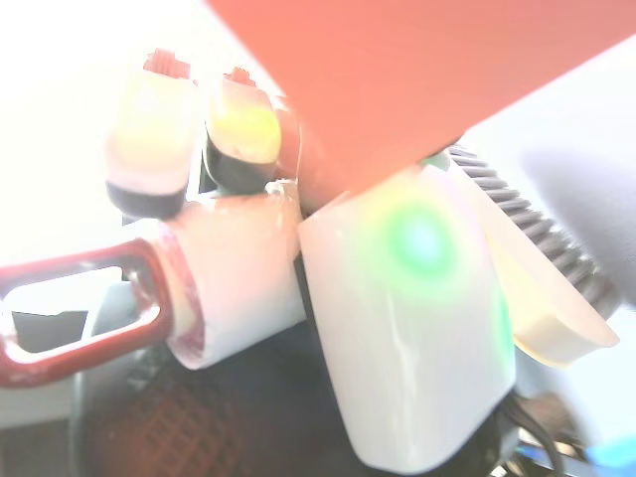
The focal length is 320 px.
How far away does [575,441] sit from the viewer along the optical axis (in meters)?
0.38
